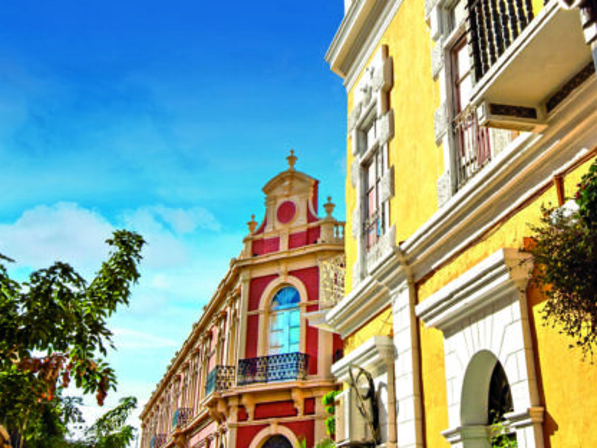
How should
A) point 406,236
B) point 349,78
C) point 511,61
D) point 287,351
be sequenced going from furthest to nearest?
1. point 287,351
2. point 349,78
3. point 406,236
4. point 511,61

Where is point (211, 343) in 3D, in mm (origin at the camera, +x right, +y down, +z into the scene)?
(-3368, 4806, 30132)

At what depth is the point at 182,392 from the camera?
37.9 m

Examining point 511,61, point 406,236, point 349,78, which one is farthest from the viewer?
point 349,78

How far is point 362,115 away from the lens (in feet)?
39.2

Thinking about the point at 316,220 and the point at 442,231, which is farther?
the point at 316,220

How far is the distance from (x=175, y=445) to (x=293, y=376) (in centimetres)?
1403

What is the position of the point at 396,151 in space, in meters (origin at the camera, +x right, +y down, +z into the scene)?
(1.43, -1.04, 10.31)

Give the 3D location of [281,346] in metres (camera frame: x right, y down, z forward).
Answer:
(-0.44, 3.94, 23.88)

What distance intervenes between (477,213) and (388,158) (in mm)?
3256

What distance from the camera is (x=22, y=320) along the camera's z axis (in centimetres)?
825

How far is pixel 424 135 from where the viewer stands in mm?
9250

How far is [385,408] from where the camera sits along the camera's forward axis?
972 cm

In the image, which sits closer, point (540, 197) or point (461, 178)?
point (540, 197)

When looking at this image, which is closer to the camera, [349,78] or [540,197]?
[540,197]

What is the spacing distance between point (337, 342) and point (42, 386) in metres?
13.5

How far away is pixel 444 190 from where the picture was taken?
27.3ft

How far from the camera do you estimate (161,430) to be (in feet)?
149

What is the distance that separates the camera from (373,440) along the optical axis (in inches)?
389

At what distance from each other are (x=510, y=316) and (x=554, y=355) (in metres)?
0.72

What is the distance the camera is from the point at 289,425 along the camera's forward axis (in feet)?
72.4

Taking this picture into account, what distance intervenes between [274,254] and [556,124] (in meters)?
19.1

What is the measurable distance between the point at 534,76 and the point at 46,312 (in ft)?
18.7
